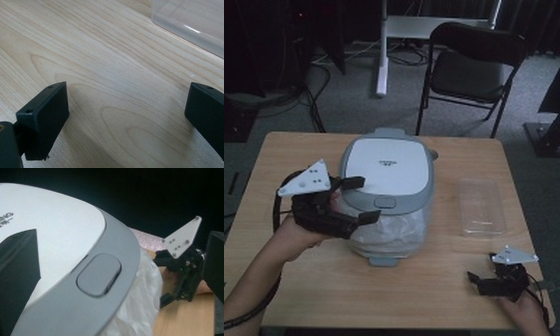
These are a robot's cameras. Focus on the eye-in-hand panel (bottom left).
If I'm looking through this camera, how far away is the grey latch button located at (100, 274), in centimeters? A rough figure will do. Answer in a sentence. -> The z-distance from the camera to the grey latch button located at (100, 274) is 15 cm.
